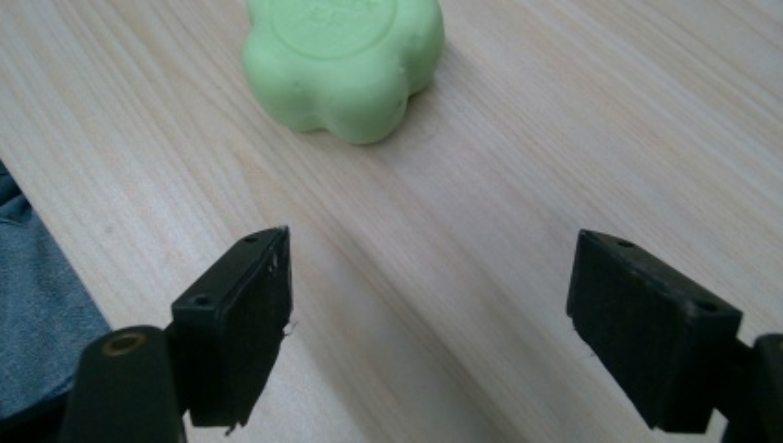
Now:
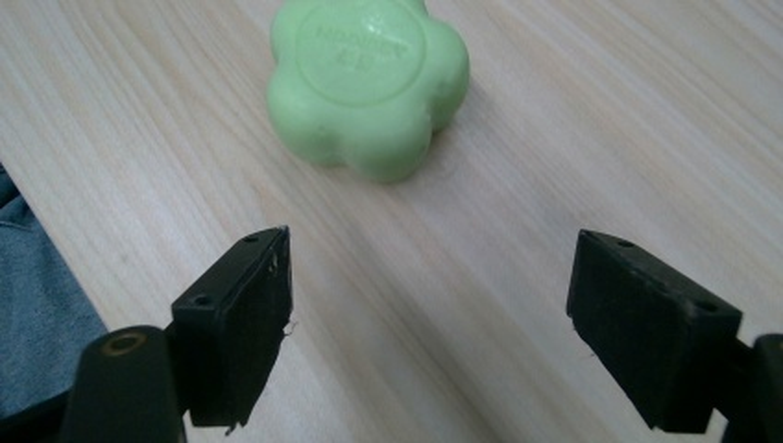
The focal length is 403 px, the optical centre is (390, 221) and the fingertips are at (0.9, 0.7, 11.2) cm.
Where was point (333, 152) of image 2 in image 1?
[311, 112]
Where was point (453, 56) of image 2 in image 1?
[424, 8]
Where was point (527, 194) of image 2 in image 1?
[509, 153]
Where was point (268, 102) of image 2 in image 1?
[245, 64]
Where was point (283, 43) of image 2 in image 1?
[258, 5]
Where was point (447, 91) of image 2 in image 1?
[420, 44]
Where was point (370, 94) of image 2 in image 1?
[342, 47]
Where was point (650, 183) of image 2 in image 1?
[635, 138]
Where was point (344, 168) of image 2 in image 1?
[324, 133]
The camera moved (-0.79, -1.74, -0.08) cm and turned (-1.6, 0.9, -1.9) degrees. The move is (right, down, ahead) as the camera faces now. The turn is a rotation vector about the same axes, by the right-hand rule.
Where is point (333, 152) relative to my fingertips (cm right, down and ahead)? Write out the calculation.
In image 1: (311, 112)
Lens distortion: small
Without the rotation = (311, 112) rotated by (1.6, -0.9, 1.9) degrees = (308, 97)
Parallax in y = 97 − 152 = -55 px
Pixels from centre = 97 − 221 = -124 px
Depth = (focal length × move down − pixels from centre × move ahead) / parallax = (403 × (-1.74) − (-124) × (-0.08)) / (-55) = (-701.22 − 9.92) / (-55) = -711.14 / (-55) = 12.9 cm
Right of the camera = (x − centre x) × depth / focal length = (333 − 390) × 12.9 / 403 = -1.8 cm
Down from the camera = (y − centre y) × depth / focal length = (152 − 221) × 12.9 / 403 = -2.2 cm
From the fingertips = (right, down, depth) − fingertips = (-1.8, -2.2, 12.9) − (0.9, 0.7, 11.2) = (-2.7, -2.9, 1.7) cm
Between the fingers? no
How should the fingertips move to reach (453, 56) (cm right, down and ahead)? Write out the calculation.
In image 1: (424, 8)
Lens distortion: small
Without the rotation = (424, 8) rotated by (1.6, -0.9, 1.9) degrees = (425, -5)
Parallax in y = -5 − 56 = -61 px
Pixels from centre = -5 − 221 = -226 px
Depth = (focal length × move down − pixels from centre × move ahead) / parallax = (403 × (-1.74) − (-226) × (-0.08)) / (-61) = (-701.22 − 18.08) / (-61) = -719.3 / (-61) = 11.8 cm
Right of the camera = (x − centre x) × depth / focal length = (453 − 390) × 11.8 / 403 = 1.8 cm
Down from the camera = (y − centre y) × depth / focal length = (56 − 221) × 11.8 / 403 = -4.8 cm
From the fingertips = (right, down, depth) − fingertips = (1.8, -4.8, 11.8) − (0.9, 0.7, 11.2) = (0.9, -5.5, 0.6) cm
Between the fingers? no
